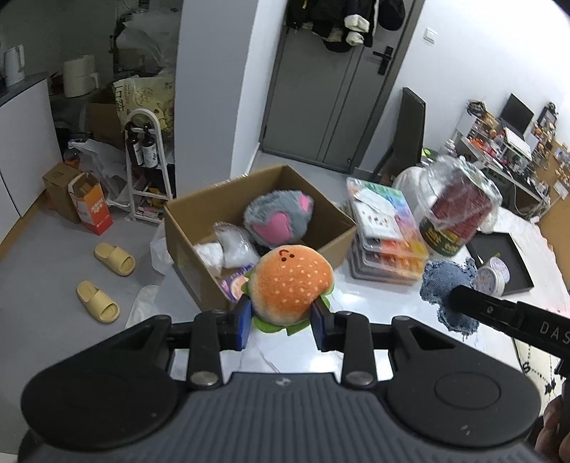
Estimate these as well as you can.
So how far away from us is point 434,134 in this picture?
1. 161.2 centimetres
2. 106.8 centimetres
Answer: 1.
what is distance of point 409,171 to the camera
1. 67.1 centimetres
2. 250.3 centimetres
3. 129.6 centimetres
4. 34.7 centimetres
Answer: 3.
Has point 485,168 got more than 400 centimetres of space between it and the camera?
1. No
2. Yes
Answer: 1.
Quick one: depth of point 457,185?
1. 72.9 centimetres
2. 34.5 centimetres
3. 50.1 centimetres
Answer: 2.
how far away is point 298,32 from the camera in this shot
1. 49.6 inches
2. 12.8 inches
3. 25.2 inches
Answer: 1.
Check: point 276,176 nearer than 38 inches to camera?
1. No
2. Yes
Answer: 2.
